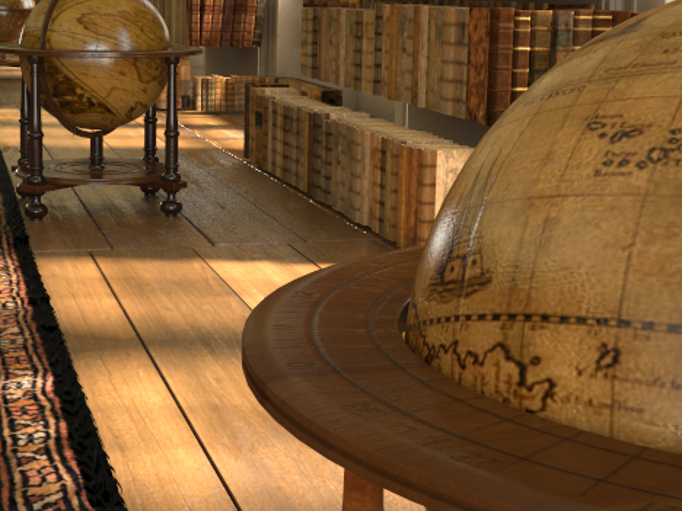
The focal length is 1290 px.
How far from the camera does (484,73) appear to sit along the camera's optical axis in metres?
6.42

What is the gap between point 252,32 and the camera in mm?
13952

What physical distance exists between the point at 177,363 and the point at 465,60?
2.75 m

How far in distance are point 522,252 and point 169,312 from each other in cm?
430

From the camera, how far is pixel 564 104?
1.31 m

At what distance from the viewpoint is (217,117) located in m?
13.4

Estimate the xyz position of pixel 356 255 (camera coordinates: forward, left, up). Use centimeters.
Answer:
(668, -8, 0)

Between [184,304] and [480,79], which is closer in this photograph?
[184,304]

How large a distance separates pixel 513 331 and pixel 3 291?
15.3 feet

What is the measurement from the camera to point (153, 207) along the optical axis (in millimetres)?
7966

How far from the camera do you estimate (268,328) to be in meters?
1.45

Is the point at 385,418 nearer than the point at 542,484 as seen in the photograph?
No

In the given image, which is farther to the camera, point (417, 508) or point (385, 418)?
point (417, 508)

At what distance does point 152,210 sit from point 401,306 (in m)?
6.43

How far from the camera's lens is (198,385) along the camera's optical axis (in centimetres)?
448

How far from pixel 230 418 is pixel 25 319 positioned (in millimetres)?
1392

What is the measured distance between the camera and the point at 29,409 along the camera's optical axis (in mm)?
4104

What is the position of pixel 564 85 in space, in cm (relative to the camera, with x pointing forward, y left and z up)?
(135, -23, 18)

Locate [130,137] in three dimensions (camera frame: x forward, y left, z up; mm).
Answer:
(11472, 1878, 1053)

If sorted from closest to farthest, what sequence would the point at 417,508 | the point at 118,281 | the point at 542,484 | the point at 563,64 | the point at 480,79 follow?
the point at 542,484 → the point at 563,64 → the point at 417,508 → the point at 118,281 → the point at 480,79

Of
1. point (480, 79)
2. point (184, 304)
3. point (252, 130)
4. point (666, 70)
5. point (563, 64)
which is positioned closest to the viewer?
point (666, 70)

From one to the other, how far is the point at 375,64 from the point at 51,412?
450 cm

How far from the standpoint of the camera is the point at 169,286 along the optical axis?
590 centimetres
